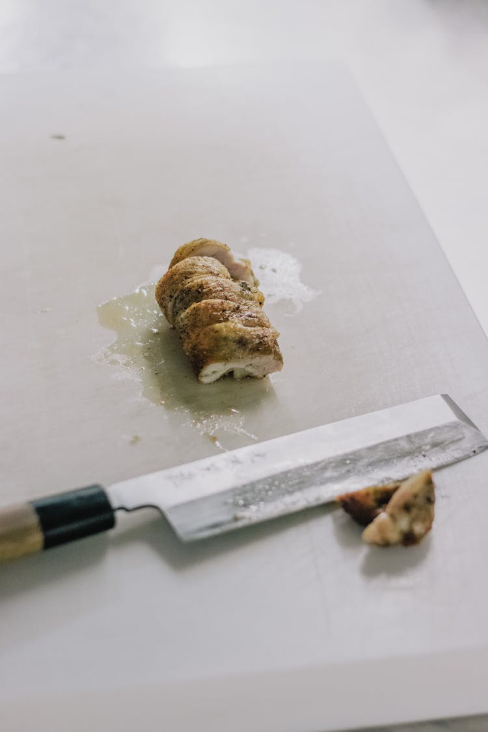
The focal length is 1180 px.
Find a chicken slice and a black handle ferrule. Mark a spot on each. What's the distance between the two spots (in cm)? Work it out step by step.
Chicken slice: pixel (233, 351), depth ~ 66.0 cm
Black handle ferrule: pixel (74, 515), depth ~ 57.3 cm
Gap in the image plane ~ 11.1 cm
Depth gap = 66.0 - 57.3 = 8.7 cm
Straight-line distance = sqrt(gap in the image plane**2 + depth gap**2) = sqrt(11.1**2 + 8.7**2) = 14.1 cm
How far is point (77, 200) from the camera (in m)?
0.81
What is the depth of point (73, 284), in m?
0.74
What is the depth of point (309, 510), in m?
0.61
